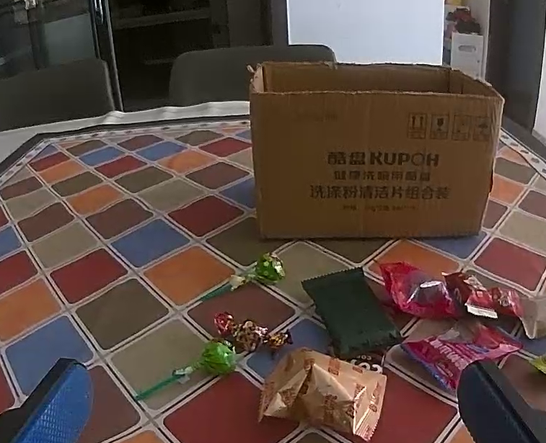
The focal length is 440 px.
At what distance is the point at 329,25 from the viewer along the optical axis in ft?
4.953

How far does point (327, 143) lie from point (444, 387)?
22.3cm

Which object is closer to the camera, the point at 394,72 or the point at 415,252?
the point at 415,252

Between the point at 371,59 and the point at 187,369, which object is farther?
the point at 371,59

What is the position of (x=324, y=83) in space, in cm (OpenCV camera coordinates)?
(5.9, -15.9, 49.2)

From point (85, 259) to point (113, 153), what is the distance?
315mm

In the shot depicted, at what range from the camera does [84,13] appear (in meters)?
1.596

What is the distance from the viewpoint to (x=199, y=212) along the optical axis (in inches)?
19.80

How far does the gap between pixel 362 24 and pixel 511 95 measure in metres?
2.338

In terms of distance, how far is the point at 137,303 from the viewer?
14.53 inches

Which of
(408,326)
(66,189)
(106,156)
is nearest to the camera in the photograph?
(408,326)

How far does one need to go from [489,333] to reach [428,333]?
4.8cm

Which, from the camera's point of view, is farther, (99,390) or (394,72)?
(394,72)

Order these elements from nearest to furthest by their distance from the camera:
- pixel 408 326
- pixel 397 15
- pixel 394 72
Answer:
pixel 408 326 → pixel 394 72 → pixel 397 15

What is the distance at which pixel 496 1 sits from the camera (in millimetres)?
2991

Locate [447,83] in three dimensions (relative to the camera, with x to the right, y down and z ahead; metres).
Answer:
(0.206, -0.164, 0.480)

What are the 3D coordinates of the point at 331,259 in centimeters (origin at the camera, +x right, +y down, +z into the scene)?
(5.5, 3.6, 41.2)

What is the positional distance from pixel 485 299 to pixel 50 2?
1957mm

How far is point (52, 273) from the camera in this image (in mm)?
413

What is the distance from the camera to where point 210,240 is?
0.451 metres

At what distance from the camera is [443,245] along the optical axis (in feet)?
1.386

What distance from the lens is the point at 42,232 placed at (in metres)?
0.487

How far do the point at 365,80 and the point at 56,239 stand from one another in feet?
1.316
